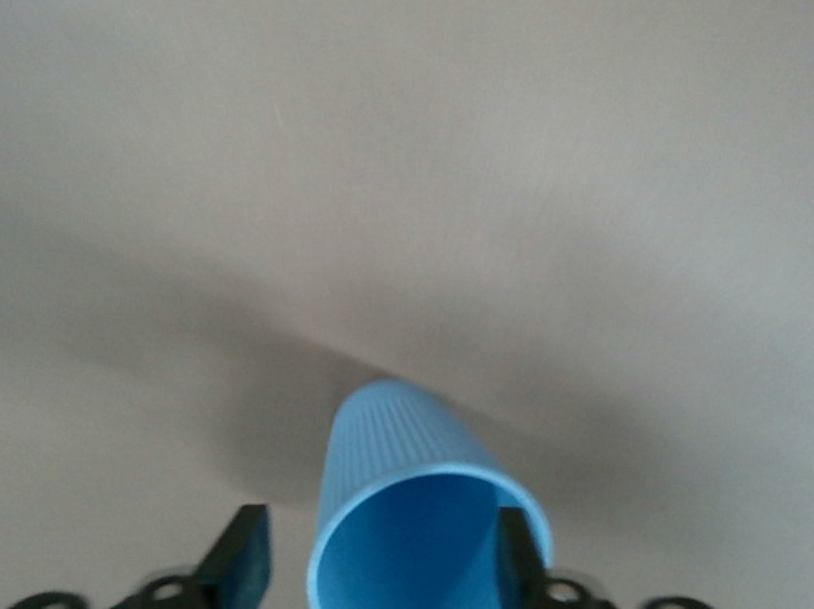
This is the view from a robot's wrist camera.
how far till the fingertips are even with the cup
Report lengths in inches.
2.5
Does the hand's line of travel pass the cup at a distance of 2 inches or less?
yes
